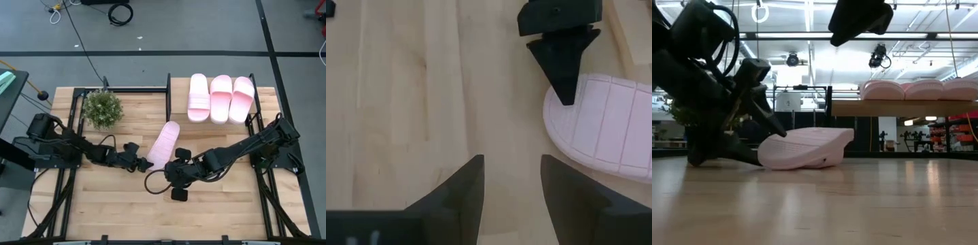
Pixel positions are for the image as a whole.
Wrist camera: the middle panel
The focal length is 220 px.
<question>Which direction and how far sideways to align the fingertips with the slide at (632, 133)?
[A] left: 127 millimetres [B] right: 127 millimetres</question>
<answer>[B]</answer>
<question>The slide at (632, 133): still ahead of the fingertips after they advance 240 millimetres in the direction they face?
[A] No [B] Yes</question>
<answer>[A]</answer>
